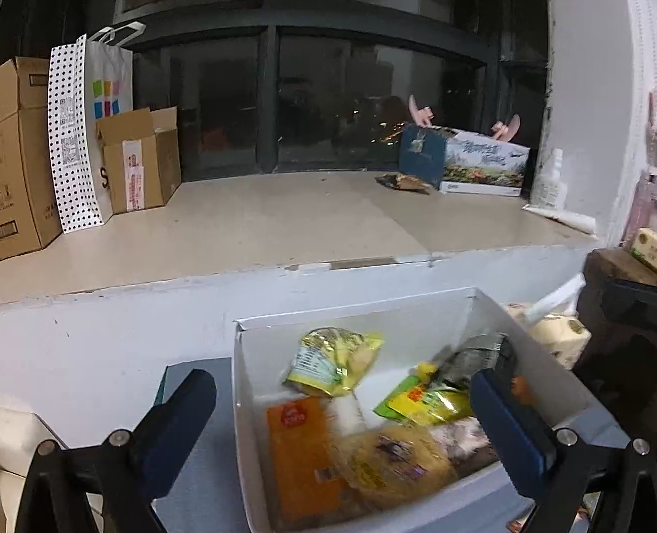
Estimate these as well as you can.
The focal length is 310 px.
Where along the depth axis is pixel <267, 123>, counting from the camera? A rough figure will do. -> Approximately 76 cm
Is pixel <382, 298> further away from the camera than pixel <526, 124>? (yes/no) -> No
Which lies at the greater depth: pixel <469, 258> or pixel <430, 32>? -> Pixel <430, 32>
Depth of pixel <146, 468> from the viewer? A rough figure will do. -> Approximately 6 cm
Looking at this photo, what's the depth of pixel <447, 186>? A rough figure will do. -> Approximately 70 cm
Measure how far pixel <447, 186> and pixel <430, 32> are from each other. A rough figure will do. -> Approximately 51 cm
